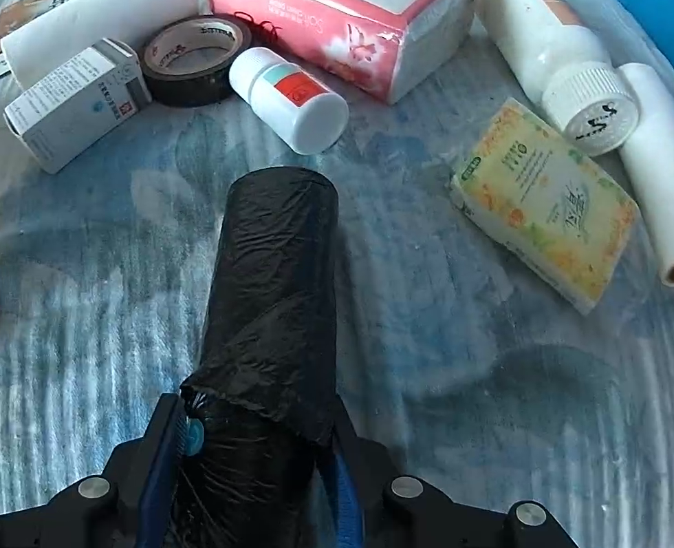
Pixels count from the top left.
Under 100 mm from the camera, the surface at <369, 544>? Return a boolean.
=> True
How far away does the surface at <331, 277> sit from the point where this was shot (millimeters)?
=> Approximately 123 mm.
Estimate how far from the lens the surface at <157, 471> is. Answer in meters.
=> Approximately 0.076 m.
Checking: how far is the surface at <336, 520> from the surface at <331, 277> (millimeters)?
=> Approximately 66 mm.
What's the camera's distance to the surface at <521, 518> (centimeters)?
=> Approximately 6.9 cm.
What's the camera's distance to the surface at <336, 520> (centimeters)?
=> Approximately 8.6 cm.
